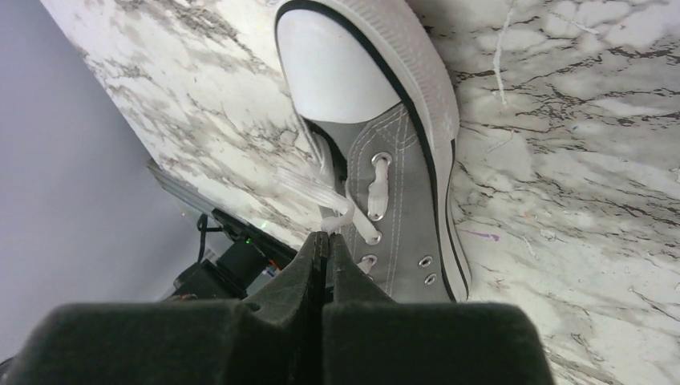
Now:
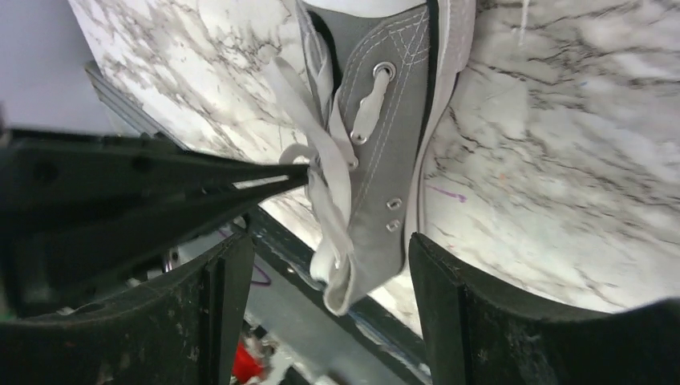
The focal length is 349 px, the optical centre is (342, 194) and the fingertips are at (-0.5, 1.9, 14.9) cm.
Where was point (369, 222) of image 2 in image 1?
[407, 282]
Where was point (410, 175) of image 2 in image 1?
[434, 234]
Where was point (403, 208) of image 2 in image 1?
[437, 260]
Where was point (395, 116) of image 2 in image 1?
[403, 192]
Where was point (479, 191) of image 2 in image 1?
[509, 229]
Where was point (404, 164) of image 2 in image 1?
[425, 228]
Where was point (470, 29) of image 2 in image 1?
[451, 104]
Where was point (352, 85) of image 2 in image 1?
[357, 176]
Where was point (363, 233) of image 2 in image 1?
[405, 292]
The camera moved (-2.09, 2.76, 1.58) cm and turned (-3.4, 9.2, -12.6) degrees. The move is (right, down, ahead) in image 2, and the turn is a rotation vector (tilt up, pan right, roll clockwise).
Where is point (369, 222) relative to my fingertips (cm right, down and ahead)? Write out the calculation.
In image 1: (407, 282)
Lens distortion: small
Corrected for the turn = (407, 282) rotated by (3.4, -9.2, 12.6) degrees = (332, 265)
Disparity in y = 265 − 222 = 43 px
Pixels from centre = 265 − 194 = 71 px
Depth = (focal length × move down − pixels from centre × move ahead) ÷ disparity = (349 × 2.76 − 71 × 1.58) ÷ 43 = (963.24 − 112.18) ÷ 43 = 851.06 ÷ 43 = 19.8 cm
Right of the camera = (x − centre x) × depth ÷ focal length = (369 − 342) × 19.8 ÷ 349 = 1.5 cm
Down from the camera = (y − centre y) × depth ÷ focal length = (222 − 194) × 19.8 ÷ 349 = 1.6 cm
Offset = (right, down, depth) − fingertips = (1.5, 1.6, 19.8) − (-0.5, 1.9, 14.9) = (2.0, -0.3, 4.9) cm
Between the fingers? no
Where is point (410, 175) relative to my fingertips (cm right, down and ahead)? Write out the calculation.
In image 1: (434, 234)
Lens distortion: small
Corrected for the turn = (434, 234) rotated by (3.4, -9.2, 12.6) degrees = (368, 225)
Disparity in y = 225 − 175 = 50 px
Pixels from centre = 225 − 194 = 31 px
Depth = (focal length × move down − pixels from centre × move ahead) ÷ disparity = (349 × 2.76 − 31 × 1.58) ÷ 50 = (963.24 − 48.98) ÷ 50 = 914.26 ÷ 50 = 18.3 cm
Right of the camera = (x − centre x) × depth ÷ focal length = (410 − 342) × 18.3 ÷ 349 = 3.6 cm
Down from the camera = (y − centre y) × depth ÷ focal length = (175 − 194) × 18.3 ÷ 349 = -1.0 cm
Offset = (right, down, depth) − fingertips = (3.6, -1.0, 18.3) − (-0.5, 1.9, 14.9) = (4.1, -2.9, 3.4) cm
Between the fingers? no
